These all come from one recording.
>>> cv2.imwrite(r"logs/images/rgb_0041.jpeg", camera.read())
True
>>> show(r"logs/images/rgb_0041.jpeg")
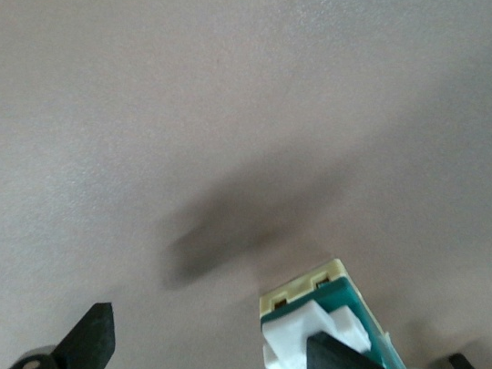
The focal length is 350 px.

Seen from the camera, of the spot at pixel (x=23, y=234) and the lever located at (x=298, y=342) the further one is the spot at pixel (x=23, y=234).
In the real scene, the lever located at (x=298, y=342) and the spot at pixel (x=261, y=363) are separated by 2.2 inches, point to point.
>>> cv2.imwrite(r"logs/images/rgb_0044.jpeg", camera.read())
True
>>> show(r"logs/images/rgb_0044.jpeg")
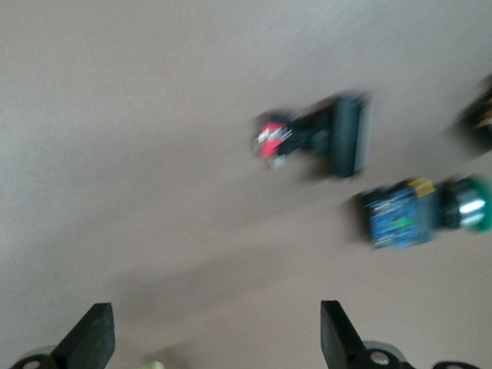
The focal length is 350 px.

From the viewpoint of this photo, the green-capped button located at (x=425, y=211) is 8.7 inches away.
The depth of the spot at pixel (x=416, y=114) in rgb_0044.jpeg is 9.2 inches.
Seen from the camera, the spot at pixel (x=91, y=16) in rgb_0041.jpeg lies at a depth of 5.8 inches.
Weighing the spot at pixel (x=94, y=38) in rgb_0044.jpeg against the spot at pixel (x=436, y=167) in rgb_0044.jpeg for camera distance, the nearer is the spot at pixel (x=94, y=38) in rgb_0044.jpeg.
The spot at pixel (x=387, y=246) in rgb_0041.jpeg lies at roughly 6.5 inches from the camera.
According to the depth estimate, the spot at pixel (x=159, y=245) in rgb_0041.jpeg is 6.7 inches from the camera.
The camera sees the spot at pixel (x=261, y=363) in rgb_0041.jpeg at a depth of 7.2 inches.
